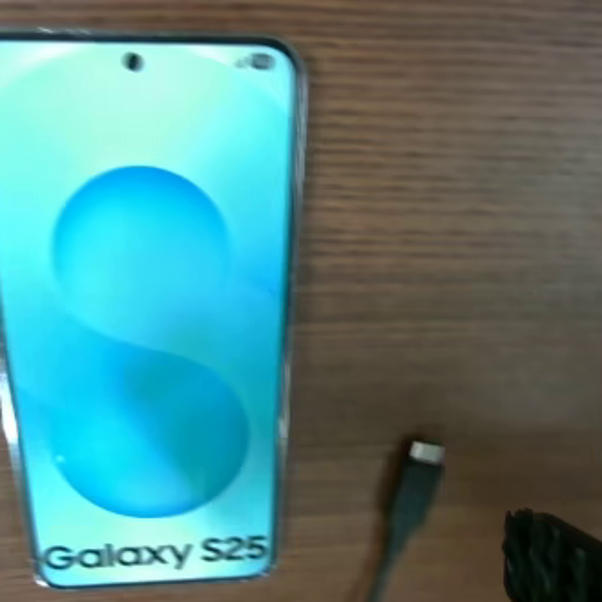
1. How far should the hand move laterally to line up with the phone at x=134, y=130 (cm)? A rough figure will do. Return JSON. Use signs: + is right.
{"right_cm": -2}
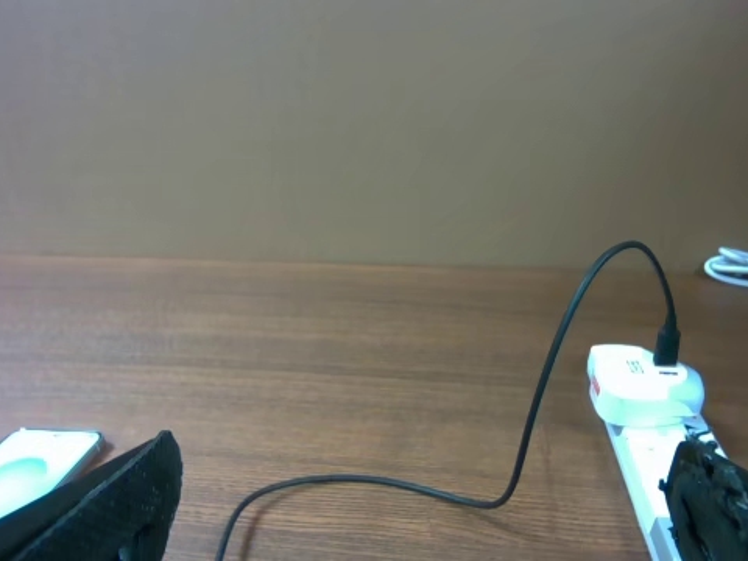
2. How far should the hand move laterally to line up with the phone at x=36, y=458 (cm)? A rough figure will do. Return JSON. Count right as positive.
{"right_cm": -26}
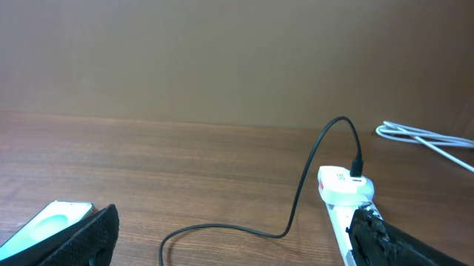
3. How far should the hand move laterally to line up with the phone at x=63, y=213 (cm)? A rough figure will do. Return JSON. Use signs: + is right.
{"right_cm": -24}
